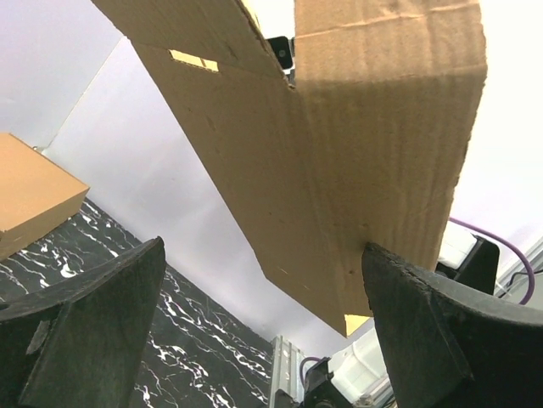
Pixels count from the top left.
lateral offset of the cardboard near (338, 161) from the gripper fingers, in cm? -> 2.6 cm to the right
